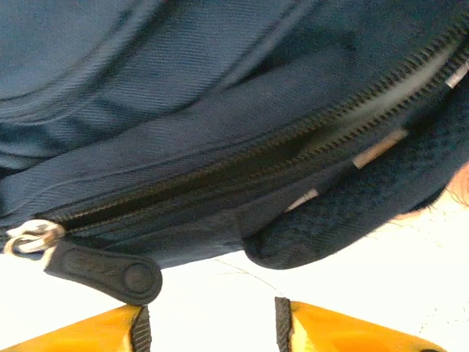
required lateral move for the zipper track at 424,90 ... right
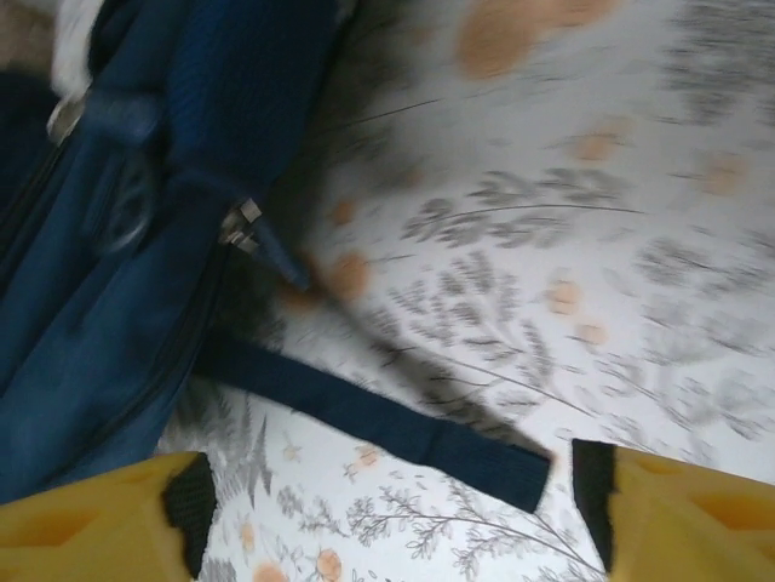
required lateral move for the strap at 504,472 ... right
